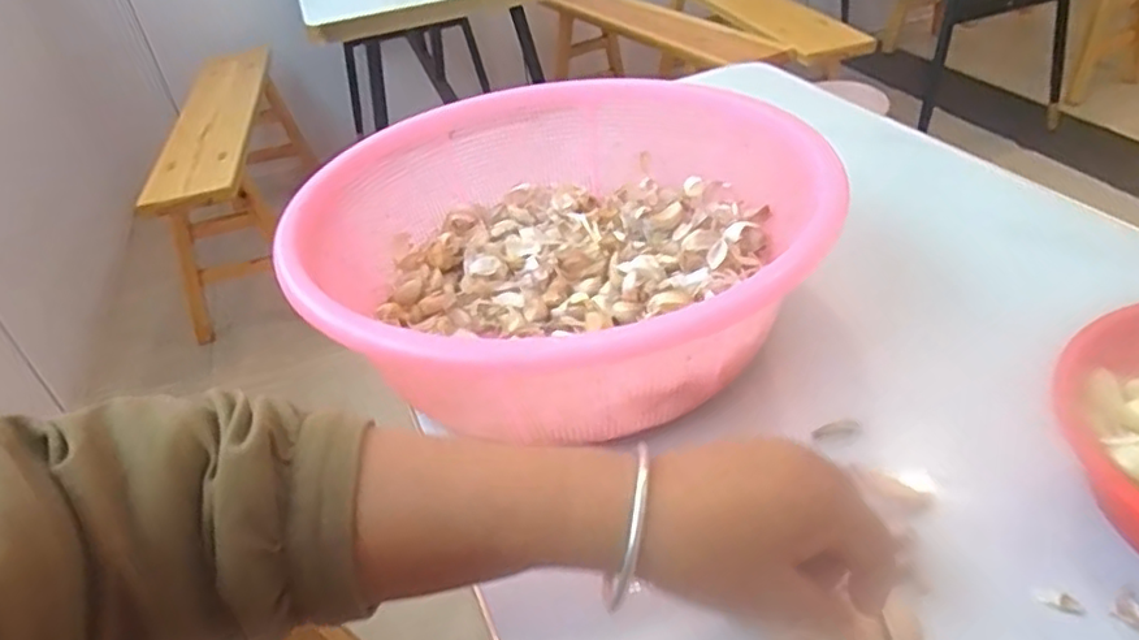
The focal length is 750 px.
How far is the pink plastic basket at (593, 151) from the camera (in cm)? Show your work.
Edge pixels: (271, 247), (833, 244)
Real span ≈ 42.2 cm
Span in pixels = √((833 − 271)² + (247 − 244)²) = 562 px
Depth = focal length × real span / span in pixels = 750 × 42.2 / 562 = 56.3 cm
